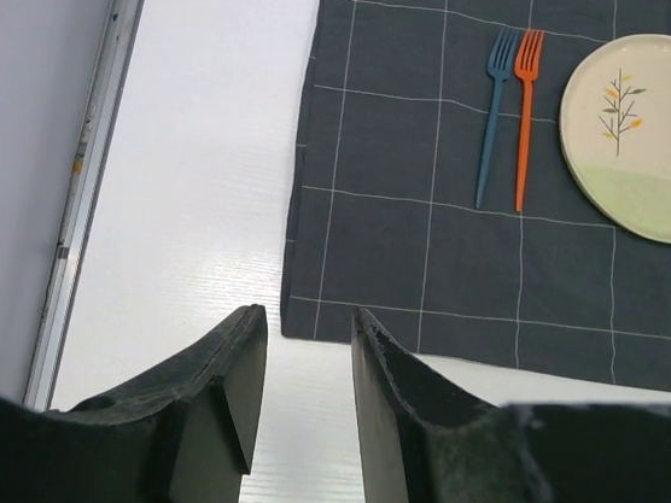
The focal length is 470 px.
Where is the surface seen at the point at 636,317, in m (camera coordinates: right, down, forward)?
(0.266, 0.059, 0.421)

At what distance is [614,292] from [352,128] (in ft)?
0.905

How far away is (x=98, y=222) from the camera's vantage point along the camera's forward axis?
0.396 meters

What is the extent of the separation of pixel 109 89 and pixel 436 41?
311mm

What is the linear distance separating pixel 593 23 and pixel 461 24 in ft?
0.452

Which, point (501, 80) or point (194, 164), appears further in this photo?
point (501, 80)

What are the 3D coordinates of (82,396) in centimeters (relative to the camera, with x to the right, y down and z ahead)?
(-20.2, 11.6, 36.6)

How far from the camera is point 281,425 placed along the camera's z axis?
0.374 m

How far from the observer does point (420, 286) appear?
1.333 ft

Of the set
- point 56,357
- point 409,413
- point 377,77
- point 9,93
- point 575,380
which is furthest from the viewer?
point 377,77

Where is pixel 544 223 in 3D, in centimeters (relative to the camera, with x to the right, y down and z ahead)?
(18.9, -2.5, 43.1)

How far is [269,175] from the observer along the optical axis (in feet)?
1.367

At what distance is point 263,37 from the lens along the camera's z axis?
44.5cm

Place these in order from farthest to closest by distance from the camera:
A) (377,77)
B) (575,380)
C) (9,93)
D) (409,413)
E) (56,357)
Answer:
(377,77), (575,380), (56,357), (9,93), (409,413)

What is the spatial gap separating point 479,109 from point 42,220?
1.332 feet

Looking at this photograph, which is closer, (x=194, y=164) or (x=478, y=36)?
(x=194, y=164)

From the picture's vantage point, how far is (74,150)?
1.422 ft

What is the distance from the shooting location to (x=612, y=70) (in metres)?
0.466

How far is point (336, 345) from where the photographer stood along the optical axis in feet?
1.283

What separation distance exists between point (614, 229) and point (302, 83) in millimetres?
316

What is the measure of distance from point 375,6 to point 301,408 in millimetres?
378

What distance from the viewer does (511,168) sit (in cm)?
43.8

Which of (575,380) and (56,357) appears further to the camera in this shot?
(575,380)
